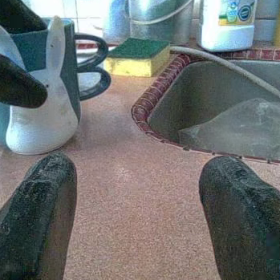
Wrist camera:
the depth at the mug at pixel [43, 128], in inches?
Approximately 9.2 in
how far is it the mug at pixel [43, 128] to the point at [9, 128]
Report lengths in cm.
Approximately 2.4 cm
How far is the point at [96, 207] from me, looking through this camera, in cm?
Approximately 19.6 cm
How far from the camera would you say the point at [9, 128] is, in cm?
Approximately 22.8 cm
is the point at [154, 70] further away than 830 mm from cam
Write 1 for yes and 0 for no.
0
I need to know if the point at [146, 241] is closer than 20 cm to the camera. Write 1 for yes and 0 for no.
1
